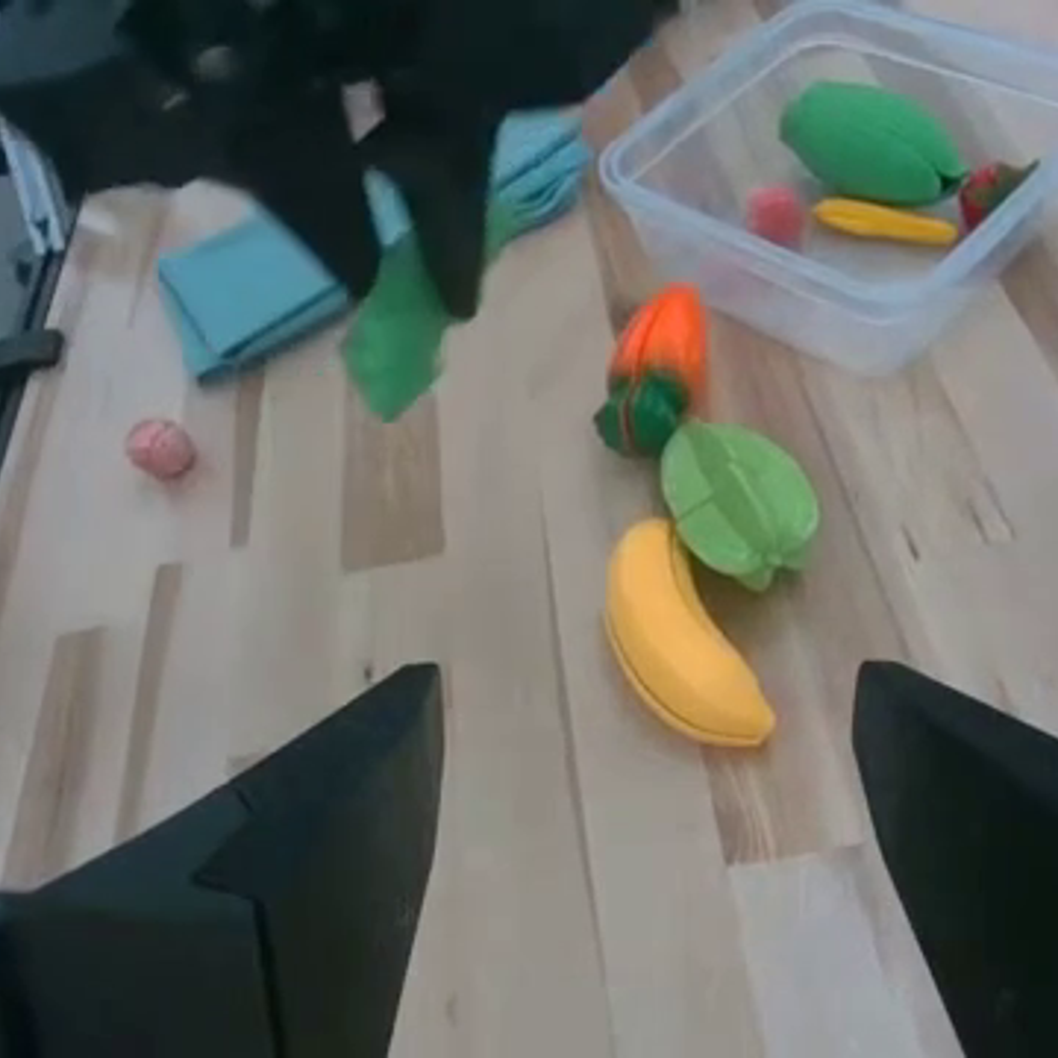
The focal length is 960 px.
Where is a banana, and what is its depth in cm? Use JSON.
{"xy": [686, 671], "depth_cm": 31.9}
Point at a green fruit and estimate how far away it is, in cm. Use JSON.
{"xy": [862, 133], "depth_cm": 44.0}
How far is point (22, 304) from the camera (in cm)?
56.3
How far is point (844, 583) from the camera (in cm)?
35.8
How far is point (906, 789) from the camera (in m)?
0.09
